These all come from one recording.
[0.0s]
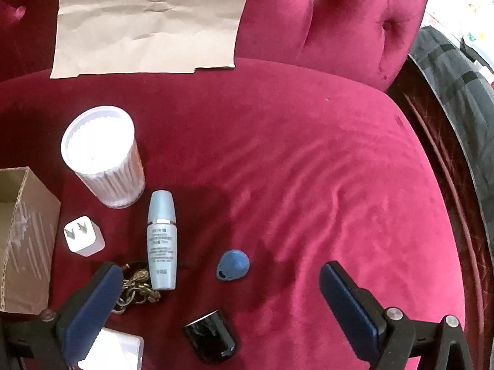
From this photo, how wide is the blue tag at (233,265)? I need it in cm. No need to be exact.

3

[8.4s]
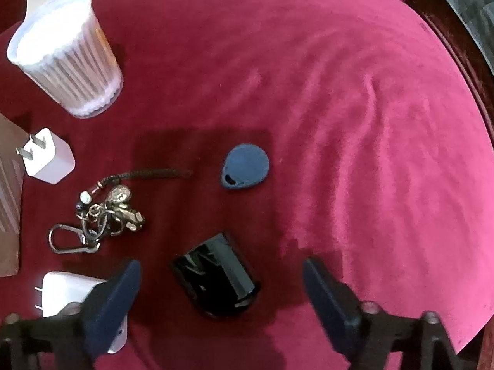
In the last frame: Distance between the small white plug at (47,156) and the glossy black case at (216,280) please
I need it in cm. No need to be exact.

13

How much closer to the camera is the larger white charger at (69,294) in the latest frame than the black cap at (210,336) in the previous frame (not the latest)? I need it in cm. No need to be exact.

5

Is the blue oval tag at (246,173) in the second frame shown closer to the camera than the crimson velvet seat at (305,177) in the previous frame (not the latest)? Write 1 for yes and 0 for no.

1

